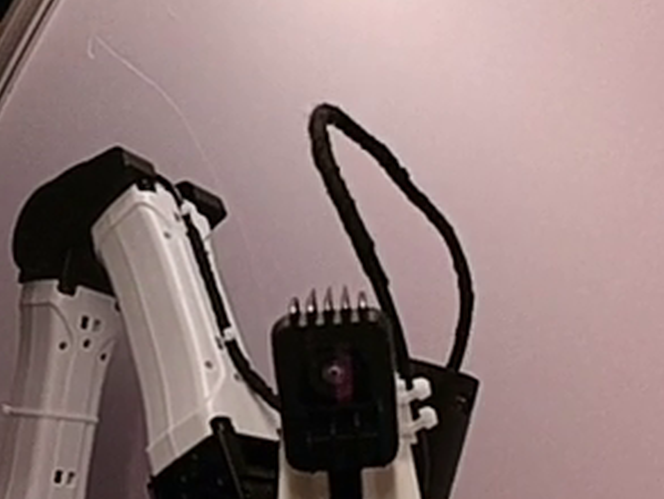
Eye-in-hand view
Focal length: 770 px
I'd like the distance from the camera to the point at column 431, row 318.
Answer:
Measured from the camera, the point at column 431, row 318 is 68.3 centimetres away.
I'd like to know the distance between the point at column 62, row 44 and the point at column 431, row 318.
Answer:
The point at column 431, row 318 lies at a distance from the point at column 62, row 44 of about 41.6 centimetres.
How far does the point at column 245, row 223 sit from the point at column 520, row 14?
Answer:
Between the point at column 520, row 14 and the point at column 245, row 223, the distance is 31.6 centimetres.
Camera distance of the point at column 520, row 14?
Answer:
The camera is separated from the point at column 520, row 14 by 67.8 centimetres.
How much distance separates the camera from the point at column 628, row 370?
Answer:
The distance from the camera to the point at column 628, row 370 is 70.4 centimetres.
Estimate depth: the point at column 245, row 223.
Answer:
The range from the camera to the point at column 245, row 223 is 67.2 centimetres.
How far is the point at column 62, row 44 from me, looking through this camera?
Answer:
The camera is separated from the point at column 62, row 44 by 65.3 centimetres.
